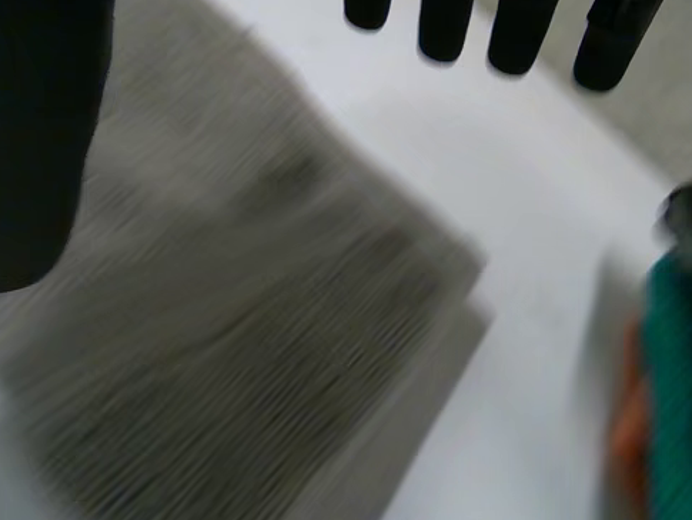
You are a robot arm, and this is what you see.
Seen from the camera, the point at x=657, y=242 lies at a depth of 48.1cm.
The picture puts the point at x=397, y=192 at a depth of 30.5cm.
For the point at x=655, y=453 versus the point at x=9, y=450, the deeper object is the point at x=655, y=453.
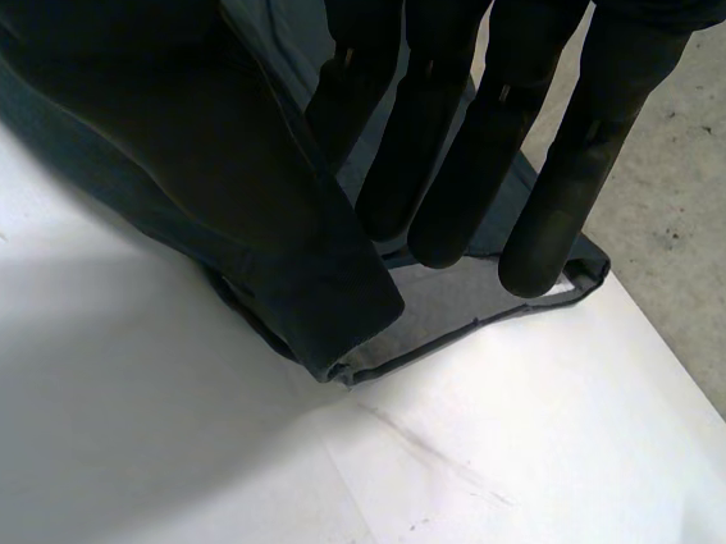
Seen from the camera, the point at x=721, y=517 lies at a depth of 35.4cm.
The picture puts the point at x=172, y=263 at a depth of 16.7cm.
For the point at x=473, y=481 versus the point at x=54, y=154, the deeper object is the point at x=473, y=481.
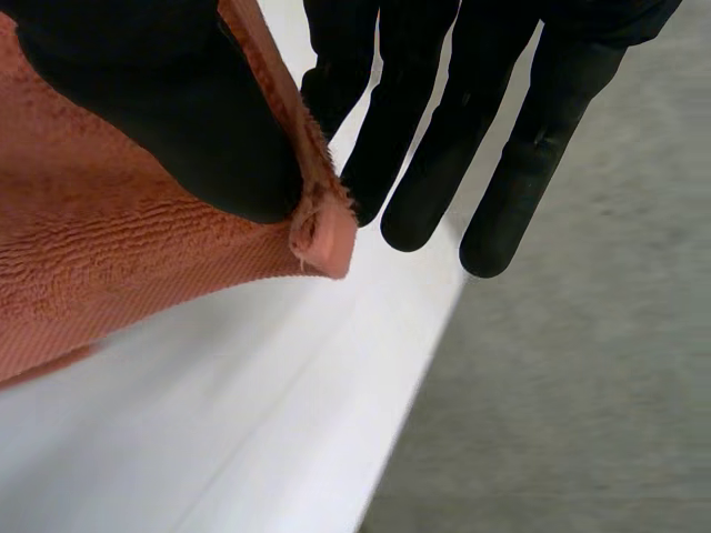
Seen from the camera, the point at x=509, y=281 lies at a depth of 69.7cm.
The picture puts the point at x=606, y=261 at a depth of 61.8cm.
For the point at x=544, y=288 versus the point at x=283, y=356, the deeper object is the point at x=544, y=288.
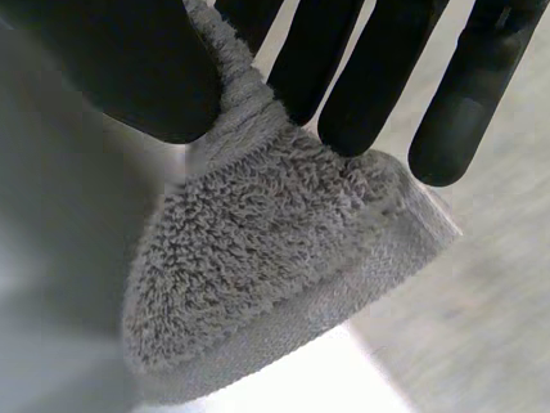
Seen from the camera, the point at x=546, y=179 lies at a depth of 50.4cm.
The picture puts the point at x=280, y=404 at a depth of 36.7cm.
